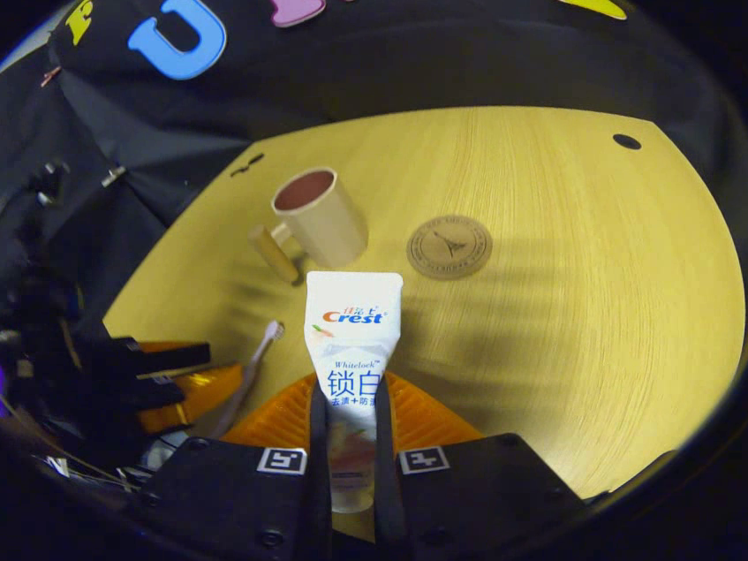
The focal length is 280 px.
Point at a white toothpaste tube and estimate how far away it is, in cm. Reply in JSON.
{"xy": [351, 323], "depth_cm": 14.1}
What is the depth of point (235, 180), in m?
0.662
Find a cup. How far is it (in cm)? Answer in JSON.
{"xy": [313, 204], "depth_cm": 26.3}
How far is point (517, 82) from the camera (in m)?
0.347
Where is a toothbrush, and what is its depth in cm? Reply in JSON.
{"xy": [273, 332], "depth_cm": 28.8}
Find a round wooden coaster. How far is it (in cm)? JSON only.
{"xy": [449, 242], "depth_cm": 28.4}
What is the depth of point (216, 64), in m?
0.478
